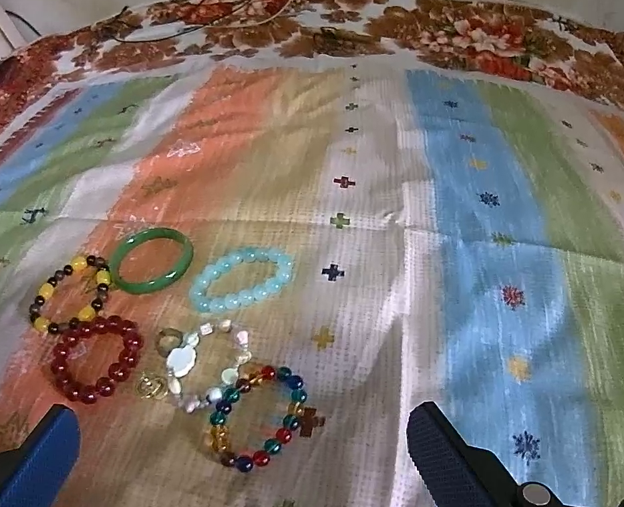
Which of point (57,65) and point (572,141) is at the front, depth-wise? -> point (572,141)
depth from camera for point (372,76)
A rough figure will do. -> 59 cm
Between point (433,175) and point (490,47), which is further from where the shot was taken? -> point (490,47)
Looking at this photo, what's the depth of point (467,388)? A rough figure will do. -> 24 cm
how far away is point (467,388) from point (433,175)
A rough figure will do. -> 22 cm
Point (141,85) closer than 30 cm to the lens? Answer yes or no. -> no
